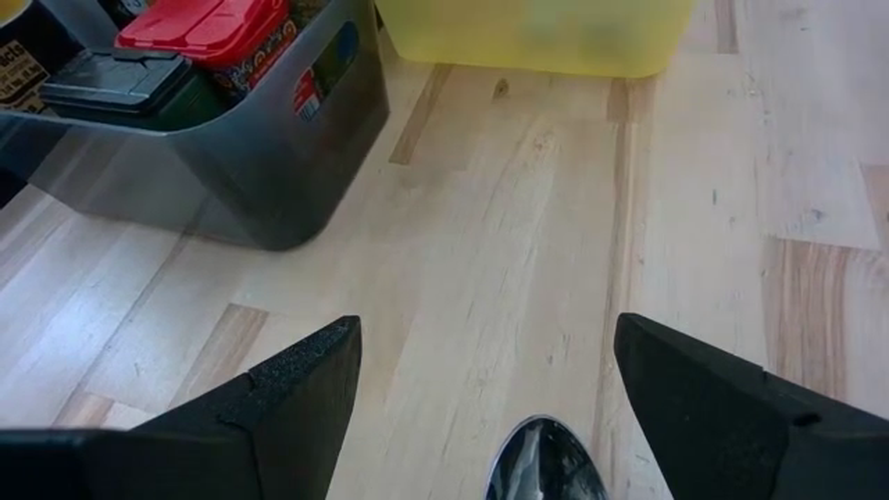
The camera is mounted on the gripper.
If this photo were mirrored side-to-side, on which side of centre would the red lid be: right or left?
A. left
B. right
B. right
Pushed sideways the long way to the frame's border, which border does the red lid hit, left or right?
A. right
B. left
A. right
